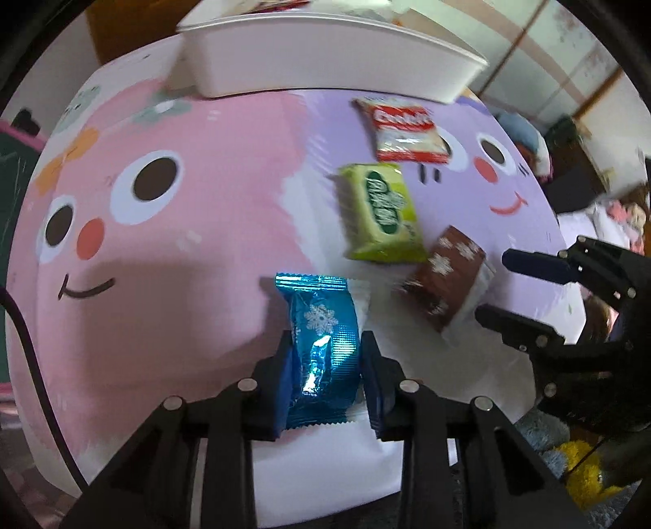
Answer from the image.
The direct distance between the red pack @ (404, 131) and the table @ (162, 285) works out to 21.2cm.
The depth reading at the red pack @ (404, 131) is 17.5cm.
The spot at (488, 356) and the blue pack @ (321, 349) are 13.2cm apart.
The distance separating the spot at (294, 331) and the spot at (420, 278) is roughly 8.1cm.
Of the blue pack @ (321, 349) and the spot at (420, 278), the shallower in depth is the blue pack @ (321, 349).
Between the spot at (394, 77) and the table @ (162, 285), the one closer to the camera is the table @ (162, 285).
